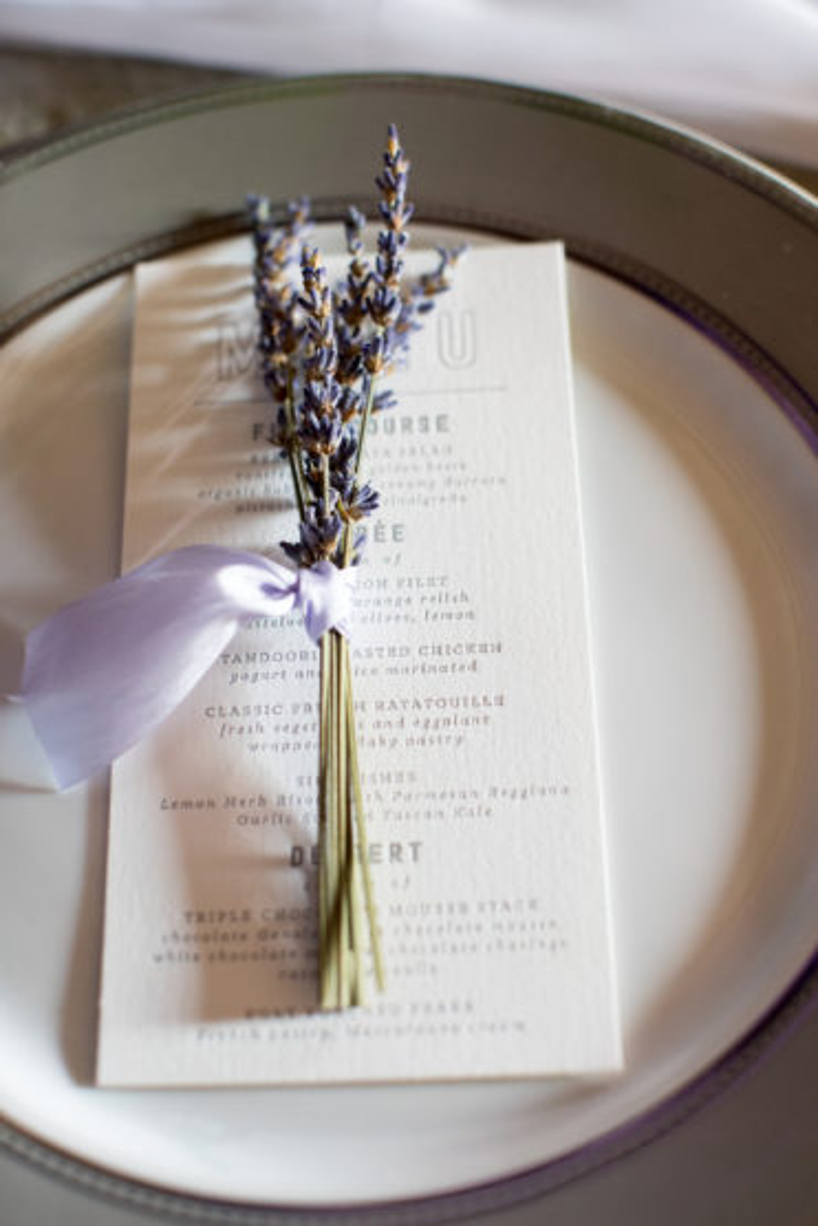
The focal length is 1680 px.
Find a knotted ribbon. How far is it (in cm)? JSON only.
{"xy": [155, 647], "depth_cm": 37.7}
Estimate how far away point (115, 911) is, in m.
0.372
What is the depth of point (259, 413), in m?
0.416
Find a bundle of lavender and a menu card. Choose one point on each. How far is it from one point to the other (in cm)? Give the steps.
Bundle of lavender: pixel (336, 490), depth ≈ 38.7 cm
Menu card: pixel (415, 715), depth ≈ 38.5 cm
Difference in the image plane ≈ 5.5 cm
Depth difference = 38.7 − 38.5 = 0.2 cm
Distance = √(difference in the image plane² + depth difference²) = √(5.5² + 0.2²) = 5.5 cm
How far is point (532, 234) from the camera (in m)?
0.426
